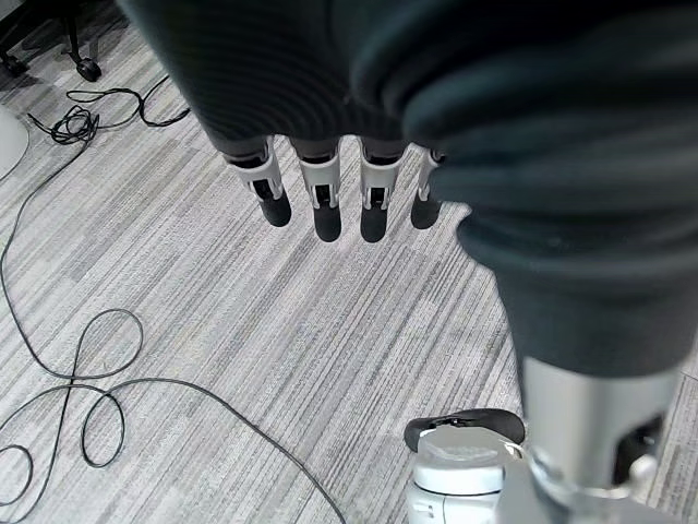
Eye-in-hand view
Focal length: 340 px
Prompt: Looking at this photo, what's the depth of pixel [191, 135]?
A) 88.8 centimeters B) 175.7 centimeters C) 347.6 centimeters
Response: A

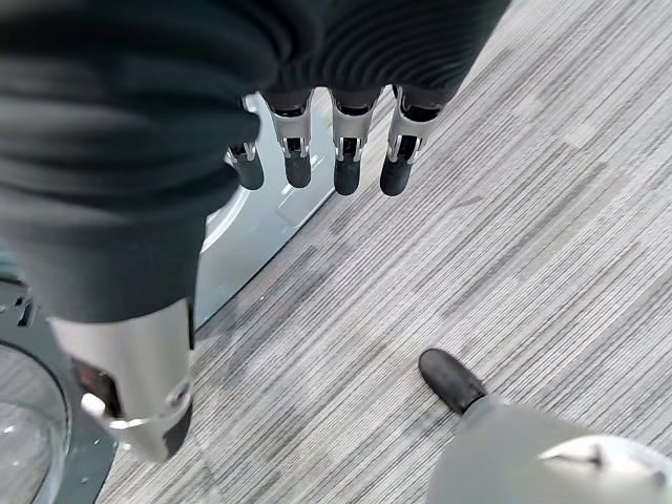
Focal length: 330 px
Prompt: Looking at this photo, what's the depth of pixel [397, 483]?
A) 53.8 centimeters B) 14.7 centimeters C) 7.7 centimeters D) 28.1 centimeters
Response: A

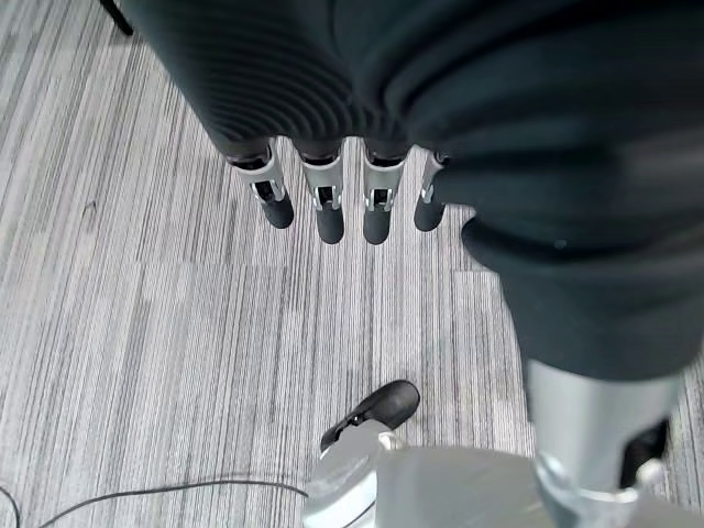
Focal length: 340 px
Prompt: Looking at this photo, what's the depth of pixel [322, 351]?
A) 34.5 centimeters B) 99.0 centimeters C) 58.4 centimeters D) 167.8 centimeters
Response: C

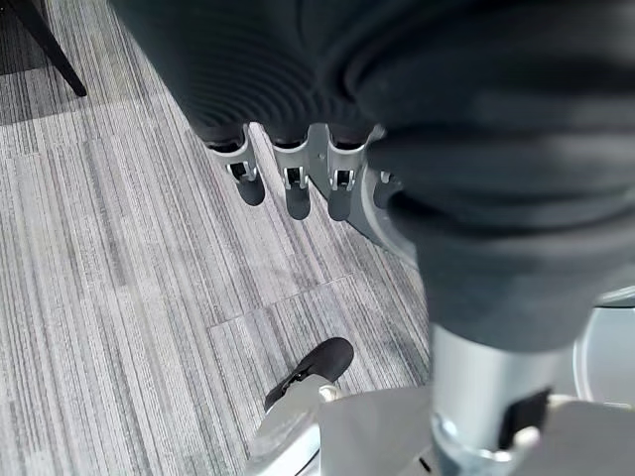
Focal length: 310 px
Prompt: Looking at this photo, what's the depth of pixel [156, 165]?
A) 185.3 centimeters B) 107.8 centimeters C) 62.7 centimeters D) 318.5 centimeters
Response: C

